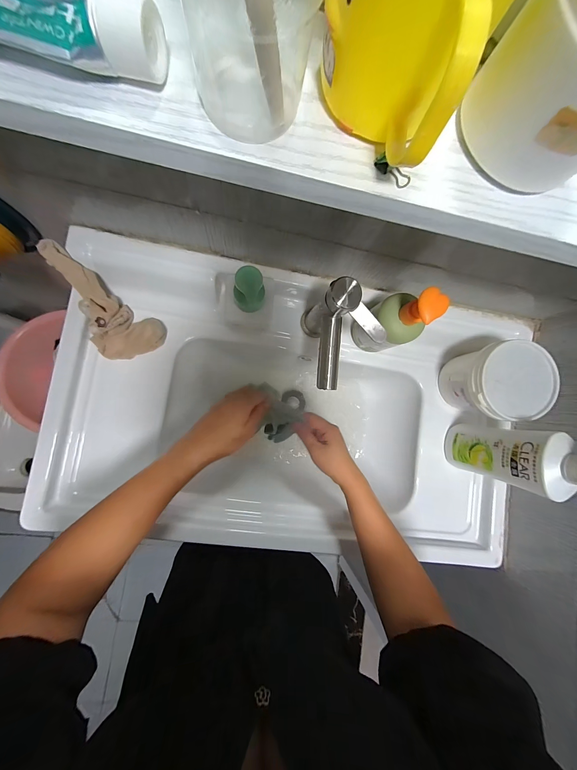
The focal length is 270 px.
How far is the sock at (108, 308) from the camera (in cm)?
42.4
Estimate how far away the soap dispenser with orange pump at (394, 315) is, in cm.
39.4
